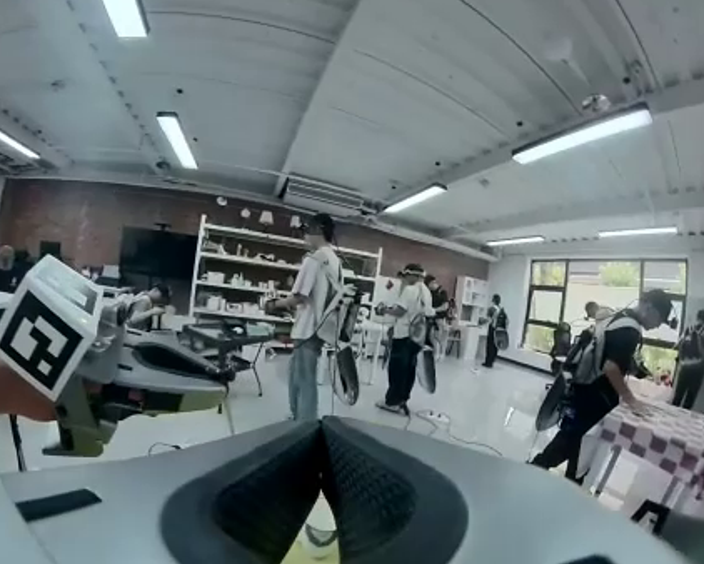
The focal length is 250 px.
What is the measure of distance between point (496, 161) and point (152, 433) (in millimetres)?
3975

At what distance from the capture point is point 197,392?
0.187 m

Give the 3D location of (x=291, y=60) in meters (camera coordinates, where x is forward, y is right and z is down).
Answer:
(1.599, -0.436, -1.750)

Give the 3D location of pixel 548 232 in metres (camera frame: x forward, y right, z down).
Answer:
(4.120, 3.658, -0.932)

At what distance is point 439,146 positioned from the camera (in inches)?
102.75

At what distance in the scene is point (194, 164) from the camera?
104.97 inches

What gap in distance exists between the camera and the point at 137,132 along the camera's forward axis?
2.270 meters

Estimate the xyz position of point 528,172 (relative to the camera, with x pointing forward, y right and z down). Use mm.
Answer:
(2665, 2150, -1327)

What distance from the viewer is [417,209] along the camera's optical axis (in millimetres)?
4571

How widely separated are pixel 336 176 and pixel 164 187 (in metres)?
2.898

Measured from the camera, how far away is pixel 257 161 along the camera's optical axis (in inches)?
132.01

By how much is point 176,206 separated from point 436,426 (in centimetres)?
483.9

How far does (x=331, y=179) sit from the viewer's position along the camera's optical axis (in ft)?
12.688

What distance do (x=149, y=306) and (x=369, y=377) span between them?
2885 mm

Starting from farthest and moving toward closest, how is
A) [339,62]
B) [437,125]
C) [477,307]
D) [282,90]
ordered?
1. [477,307]
2. [437,125]
3. [282,90]
4. [339,62]

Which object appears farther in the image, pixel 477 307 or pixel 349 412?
pixel 477 307

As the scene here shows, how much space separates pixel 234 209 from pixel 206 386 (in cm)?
441.2

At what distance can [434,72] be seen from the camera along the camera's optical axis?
5.265 feet

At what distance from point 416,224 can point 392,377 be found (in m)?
3.455

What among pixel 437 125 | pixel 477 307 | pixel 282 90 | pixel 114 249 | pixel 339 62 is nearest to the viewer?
pixel 339 62

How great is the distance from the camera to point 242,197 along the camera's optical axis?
3.997m

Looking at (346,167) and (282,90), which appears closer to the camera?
(282,90)

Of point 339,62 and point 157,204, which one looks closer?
point 339,62
